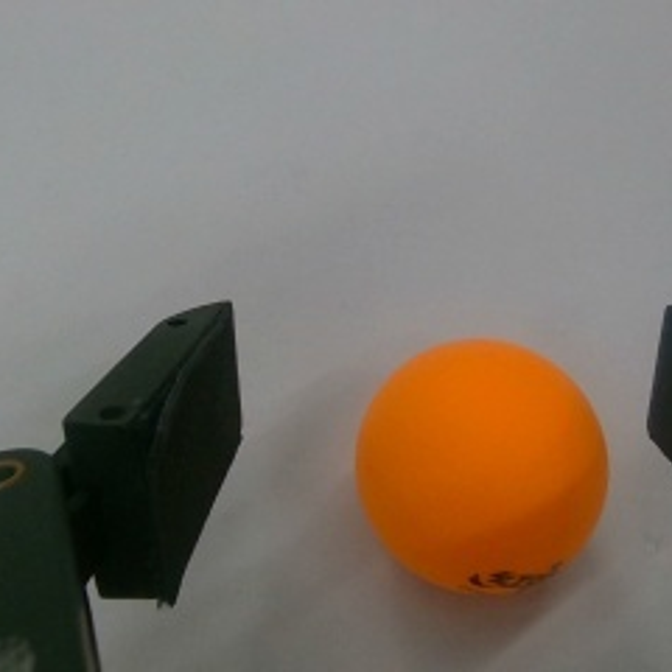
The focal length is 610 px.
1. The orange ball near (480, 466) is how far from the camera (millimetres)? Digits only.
84
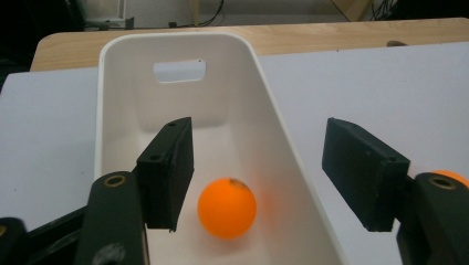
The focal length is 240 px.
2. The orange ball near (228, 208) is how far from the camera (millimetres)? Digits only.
159
